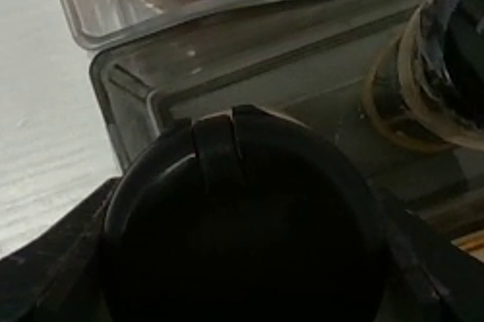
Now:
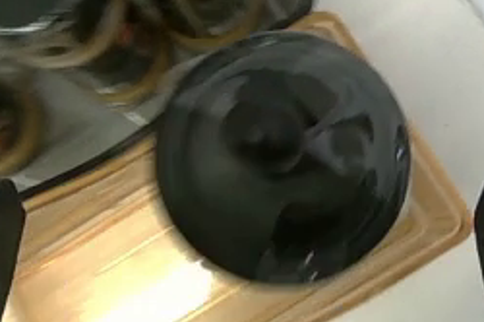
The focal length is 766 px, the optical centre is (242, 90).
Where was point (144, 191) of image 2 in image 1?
hidden
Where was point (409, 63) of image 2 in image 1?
out of view
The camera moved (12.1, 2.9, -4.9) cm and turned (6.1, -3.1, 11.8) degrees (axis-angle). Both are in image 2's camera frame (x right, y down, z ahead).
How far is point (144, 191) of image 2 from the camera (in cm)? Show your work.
Match in image 1: hidden, so can't triangulate
Estimated depth ≈ 29.0 cm
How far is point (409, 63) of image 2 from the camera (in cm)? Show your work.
Match in image 1: out of view, so can't triangulate
Estimated depth ≈ 29.2 cm
